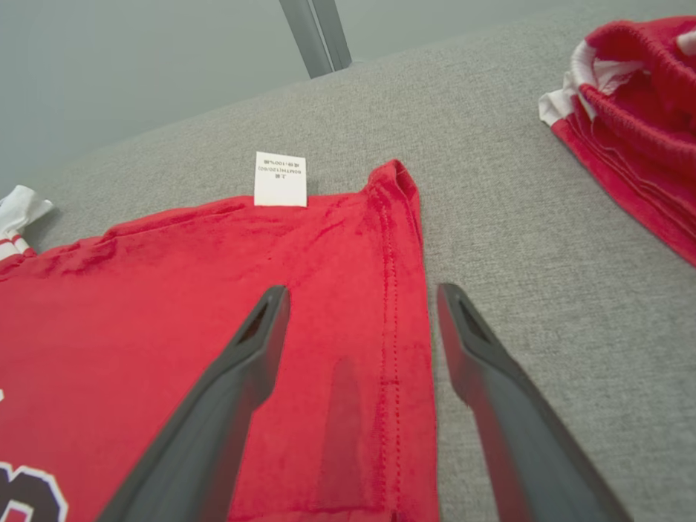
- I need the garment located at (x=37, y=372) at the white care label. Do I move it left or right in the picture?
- Right.
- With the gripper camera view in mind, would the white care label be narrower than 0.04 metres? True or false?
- True.
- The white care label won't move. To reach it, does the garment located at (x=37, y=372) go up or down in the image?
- Up.
